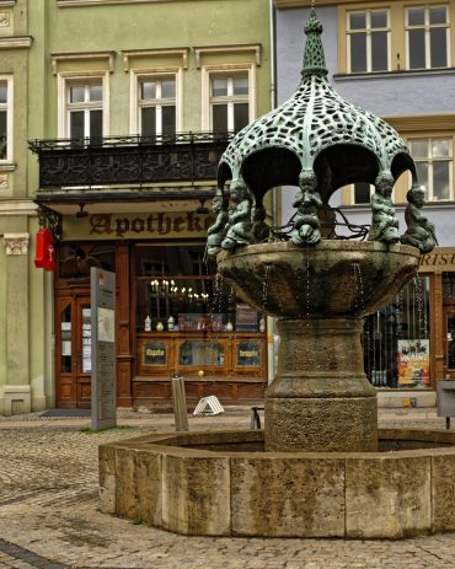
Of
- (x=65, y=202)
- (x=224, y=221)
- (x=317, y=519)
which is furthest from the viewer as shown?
(x=65, y=202)

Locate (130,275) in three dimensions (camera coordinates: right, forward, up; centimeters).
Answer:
(-198, 2201, 18)

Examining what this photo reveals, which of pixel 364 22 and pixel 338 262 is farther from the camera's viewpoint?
pixel 364 22

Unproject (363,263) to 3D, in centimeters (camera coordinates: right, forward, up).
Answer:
(100, 783, 15)

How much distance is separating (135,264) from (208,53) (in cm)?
460

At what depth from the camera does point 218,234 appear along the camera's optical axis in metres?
8.89

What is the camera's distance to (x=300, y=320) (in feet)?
26.8

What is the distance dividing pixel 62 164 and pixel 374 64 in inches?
260

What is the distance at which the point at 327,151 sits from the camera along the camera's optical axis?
8191mm

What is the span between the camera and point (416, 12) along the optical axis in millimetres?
21352

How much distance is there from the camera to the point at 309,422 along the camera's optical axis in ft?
26.1

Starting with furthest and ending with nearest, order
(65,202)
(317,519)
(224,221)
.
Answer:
(65,202)
(224,221)
(317,519)

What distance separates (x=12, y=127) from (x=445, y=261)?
9.30 meters

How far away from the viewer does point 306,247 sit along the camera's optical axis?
772 centimetres

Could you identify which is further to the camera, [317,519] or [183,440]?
[183,440]

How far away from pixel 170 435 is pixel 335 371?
1.80 metres

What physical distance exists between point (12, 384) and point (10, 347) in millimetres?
753

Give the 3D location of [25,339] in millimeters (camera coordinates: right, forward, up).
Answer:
(-4123, 21911, -1126)

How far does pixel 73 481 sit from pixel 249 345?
36.8ft

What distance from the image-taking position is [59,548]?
7.00m

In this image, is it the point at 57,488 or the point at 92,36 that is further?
the point at 92,36

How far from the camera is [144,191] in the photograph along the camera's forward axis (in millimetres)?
20901

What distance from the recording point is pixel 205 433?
944 cm
